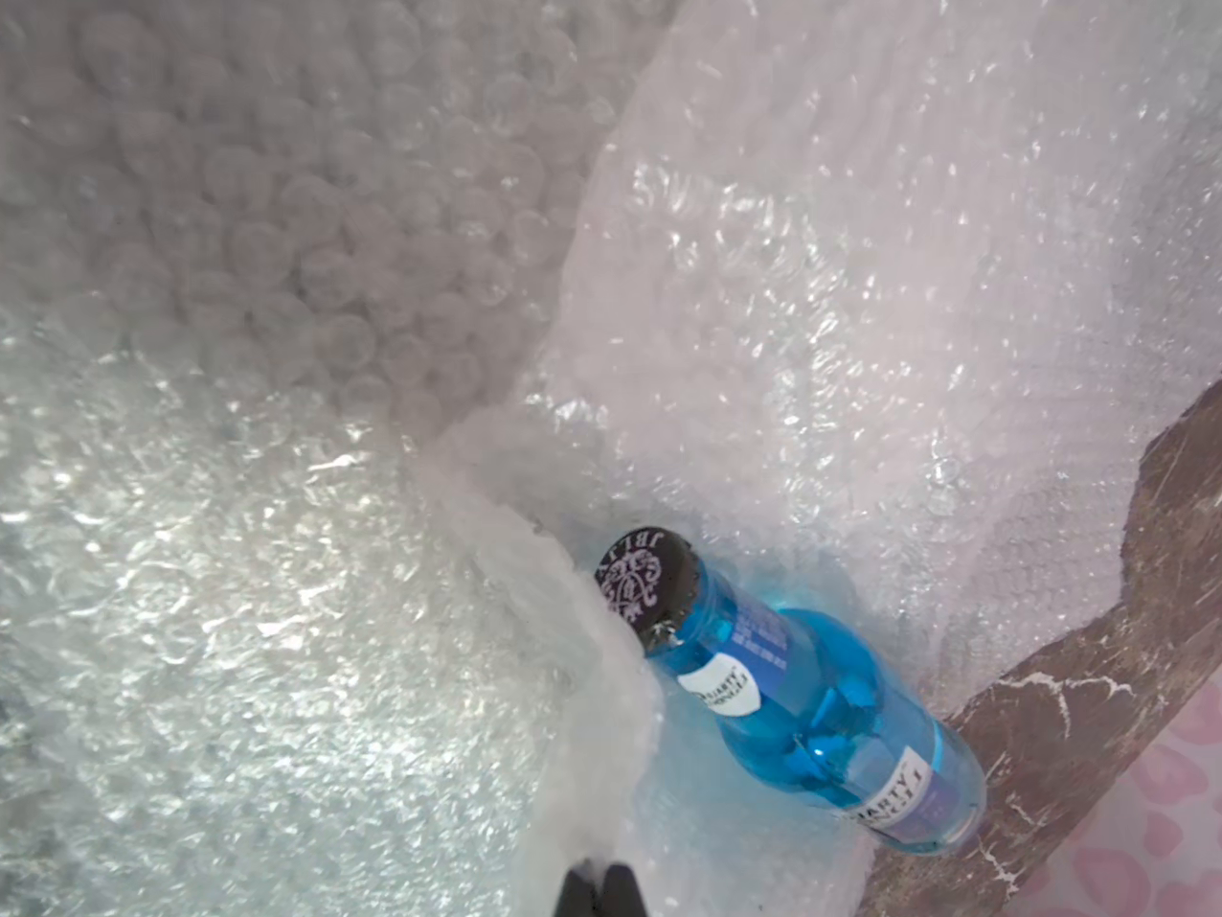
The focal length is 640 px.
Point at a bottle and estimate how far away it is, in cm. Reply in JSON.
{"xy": [825, 728], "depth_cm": 18.3}
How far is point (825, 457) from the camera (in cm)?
20.0
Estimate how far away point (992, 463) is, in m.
0.24
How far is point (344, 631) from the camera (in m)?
0.15
